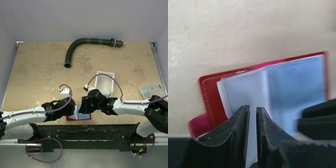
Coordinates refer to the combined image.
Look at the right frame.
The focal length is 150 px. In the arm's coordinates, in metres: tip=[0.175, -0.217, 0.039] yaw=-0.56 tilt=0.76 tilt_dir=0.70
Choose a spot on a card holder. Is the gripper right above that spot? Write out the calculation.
Card holder: at (209, 91)
Where the gripper would land: (247, 103)
Error right in the picture ~ -0.039 m
Error up in the picture ~ 0.016 m
Picture right, in the arm's axes = (cos(yaw), sin(yaw)) = (cos(-0.56), sin(-0.56)) = (0.847, -0.531)
Picture up, in the arm's axes = (-sin(yaw), cos(yaw)) = (0.531, 0.847)
Move = error right * picture right + error up * picture up = -0.039 * (0.847, -0.531) + 0.016 * (0.531, 0.847) = (-0.025, 0.034) m
Target = tip + move = (0.175, -0.217) + (-0.025, 0.034) = (0.150, -0.183) m
Distance to move = sqrt((-0.025)**2 + 0.034**2) = 0.042 m
Lined up (within 0.02 m)? 0.042 >= 0.02, so no
